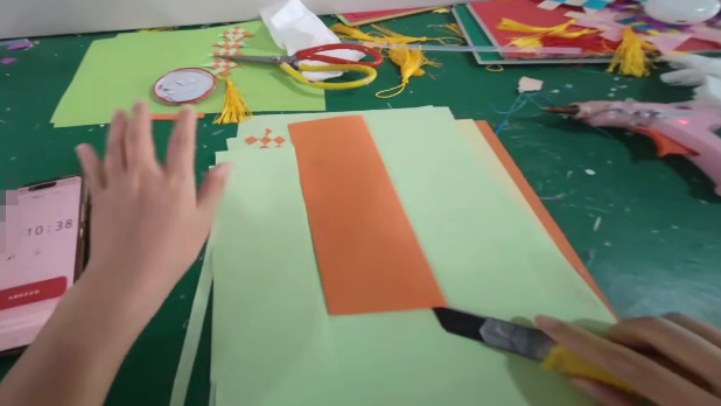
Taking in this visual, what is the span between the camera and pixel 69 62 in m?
0.355

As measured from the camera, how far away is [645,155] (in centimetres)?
37.1

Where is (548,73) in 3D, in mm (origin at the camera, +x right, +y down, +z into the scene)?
(192, -181, 409)

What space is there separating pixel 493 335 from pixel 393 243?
3.18 inches

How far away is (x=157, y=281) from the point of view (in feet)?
0.691

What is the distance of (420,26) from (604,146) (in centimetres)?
26.6

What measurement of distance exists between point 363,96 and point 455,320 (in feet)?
0.841

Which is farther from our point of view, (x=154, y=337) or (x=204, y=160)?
(x=204, y=160)

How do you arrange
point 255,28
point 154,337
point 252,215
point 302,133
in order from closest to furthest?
point 154,337 → point 252,215 → point 302,133 → point 255,28

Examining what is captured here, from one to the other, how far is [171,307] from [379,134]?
0.248 meters

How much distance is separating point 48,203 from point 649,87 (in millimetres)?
583

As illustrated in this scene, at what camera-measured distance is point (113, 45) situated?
377mm

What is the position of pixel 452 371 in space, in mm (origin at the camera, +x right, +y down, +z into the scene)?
(44, 119, 272)

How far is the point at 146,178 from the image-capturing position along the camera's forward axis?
209 millimetres

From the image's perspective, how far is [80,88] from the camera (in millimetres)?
334

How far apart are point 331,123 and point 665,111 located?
270 mm

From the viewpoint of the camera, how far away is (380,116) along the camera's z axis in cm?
36.1

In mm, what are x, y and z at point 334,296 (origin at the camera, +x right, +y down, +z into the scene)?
(-21, 79, 279)

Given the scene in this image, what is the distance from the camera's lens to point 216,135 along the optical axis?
0.329 meters

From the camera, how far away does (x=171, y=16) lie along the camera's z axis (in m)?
0.405

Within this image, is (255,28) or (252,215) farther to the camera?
(255,28)

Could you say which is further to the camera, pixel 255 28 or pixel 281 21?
pixel 255 28

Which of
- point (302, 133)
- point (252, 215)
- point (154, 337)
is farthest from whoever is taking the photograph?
point (302, 133)
